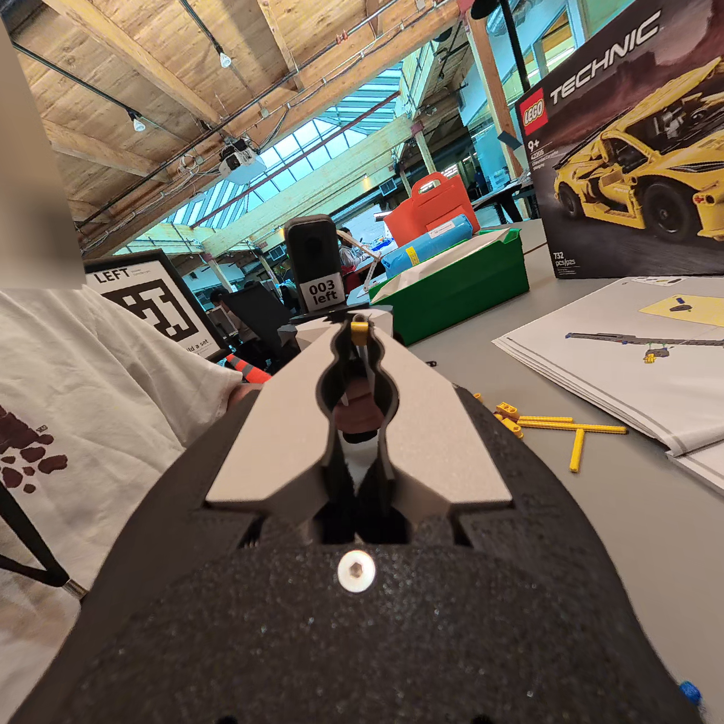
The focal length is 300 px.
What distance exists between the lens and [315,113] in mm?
4451

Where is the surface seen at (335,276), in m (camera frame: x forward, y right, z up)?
(0.284, -0.025, 0.080)

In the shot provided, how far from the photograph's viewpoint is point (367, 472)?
294 millimetres

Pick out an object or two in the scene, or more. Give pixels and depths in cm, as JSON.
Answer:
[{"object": "open booklet", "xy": [611, 352], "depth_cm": 28.0}, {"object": "green bin", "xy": [455, 289], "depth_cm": 51.2}]

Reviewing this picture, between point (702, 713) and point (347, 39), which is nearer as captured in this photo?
point (702, 713)

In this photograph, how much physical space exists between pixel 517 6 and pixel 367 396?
22.153 feet

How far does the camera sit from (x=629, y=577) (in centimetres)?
14.5

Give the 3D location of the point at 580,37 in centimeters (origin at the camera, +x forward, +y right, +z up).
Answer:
(403.8, 290.0, 430.8)

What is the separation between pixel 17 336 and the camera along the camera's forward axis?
0.274 meters

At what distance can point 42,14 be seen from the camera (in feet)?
7.289

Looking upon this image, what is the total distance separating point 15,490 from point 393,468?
310 millimetres

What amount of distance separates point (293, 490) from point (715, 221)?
0.446m

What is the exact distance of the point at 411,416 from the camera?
86 millimetres

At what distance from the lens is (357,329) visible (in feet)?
0.458

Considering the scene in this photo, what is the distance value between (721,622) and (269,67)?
18.374ft

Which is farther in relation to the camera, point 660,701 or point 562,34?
point 562,34

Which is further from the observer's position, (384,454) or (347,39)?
(347,39)

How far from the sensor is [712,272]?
31.0cm
